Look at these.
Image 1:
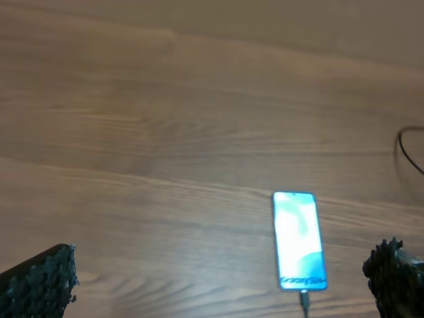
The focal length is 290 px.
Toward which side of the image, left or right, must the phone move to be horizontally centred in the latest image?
left
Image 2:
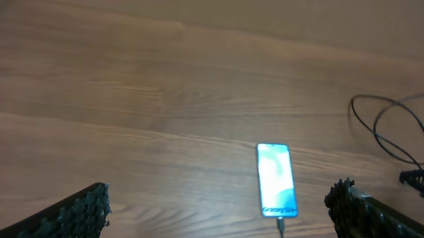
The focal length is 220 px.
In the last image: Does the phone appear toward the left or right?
right
